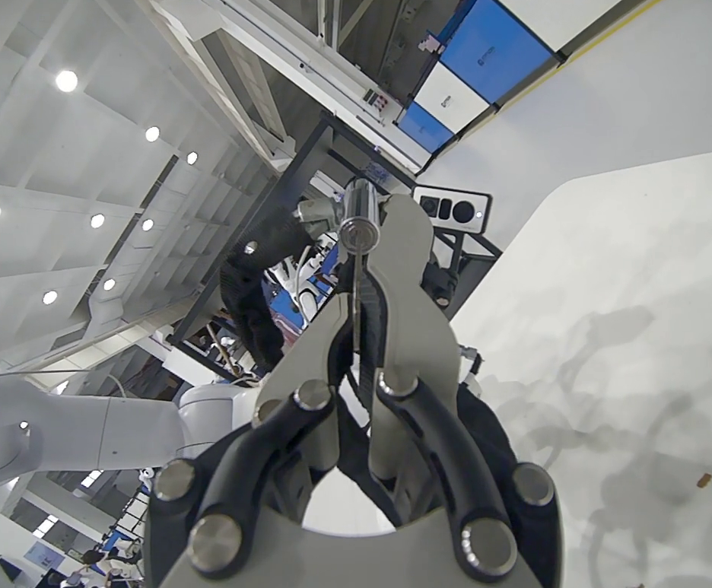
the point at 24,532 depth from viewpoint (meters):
4.554
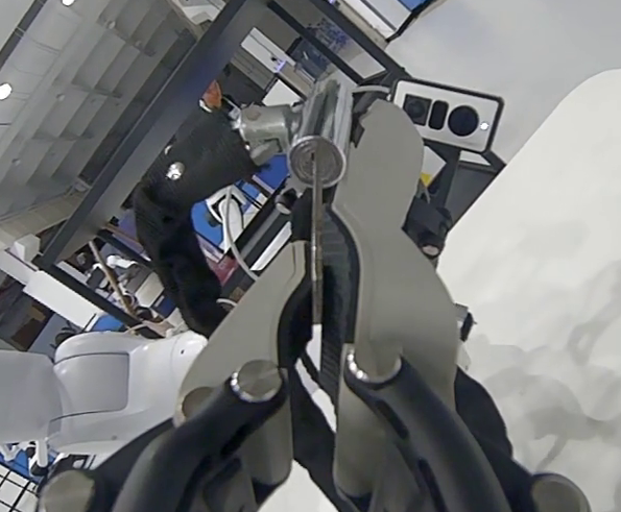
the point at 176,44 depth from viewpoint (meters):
7.281
